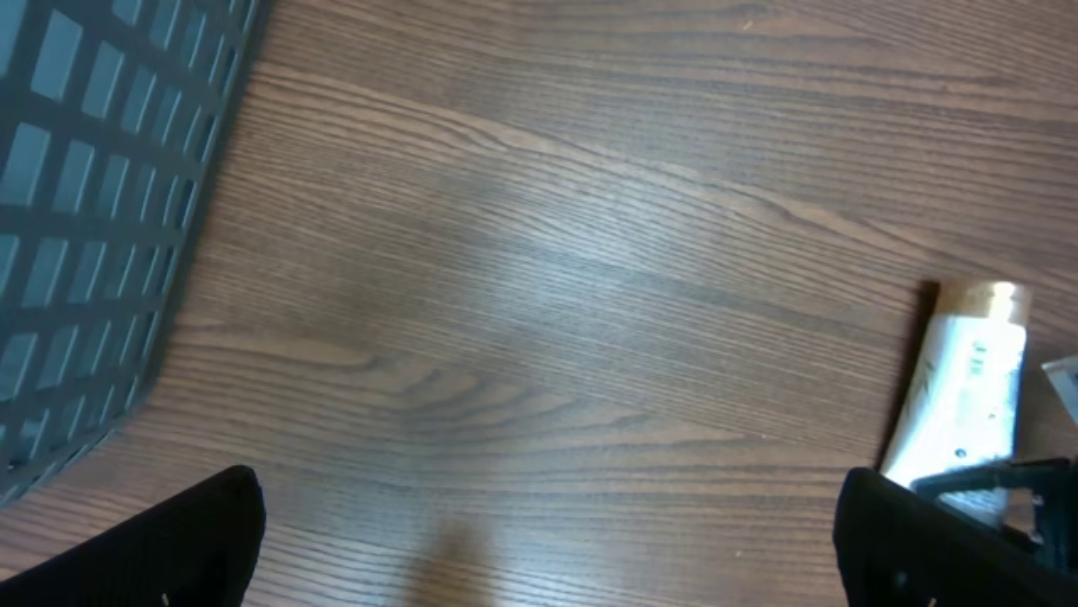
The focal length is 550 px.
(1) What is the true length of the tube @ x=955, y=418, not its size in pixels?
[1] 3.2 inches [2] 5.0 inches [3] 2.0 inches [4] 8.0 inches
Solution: 2
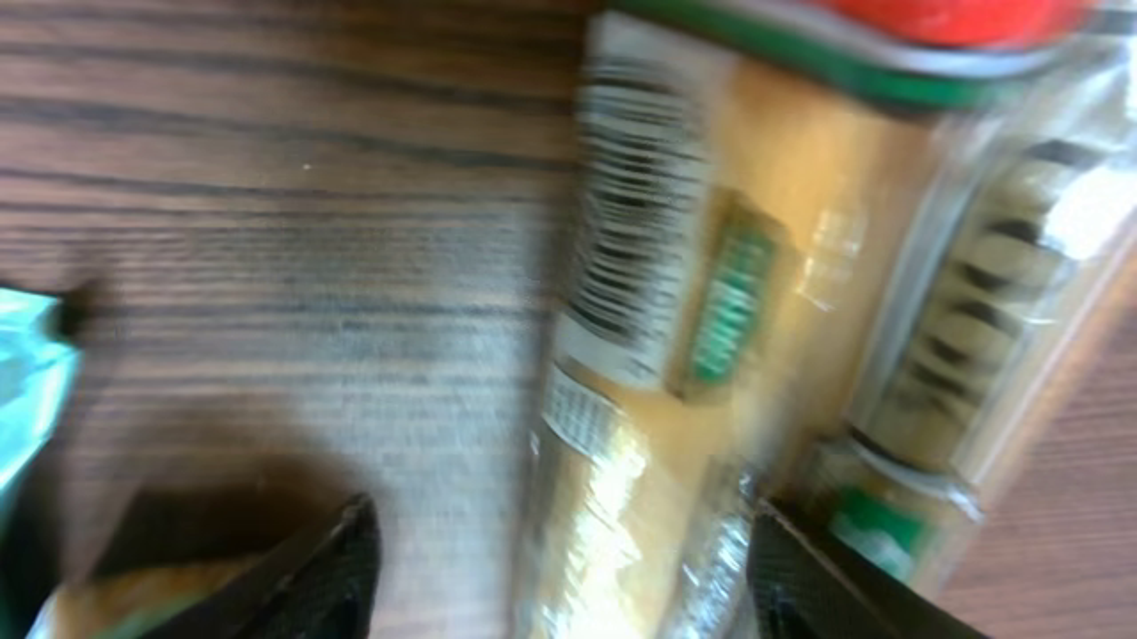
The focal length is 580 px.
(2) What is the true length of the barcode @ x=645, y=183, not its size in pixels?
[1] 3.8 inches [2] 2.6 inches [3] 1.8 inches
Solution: 3
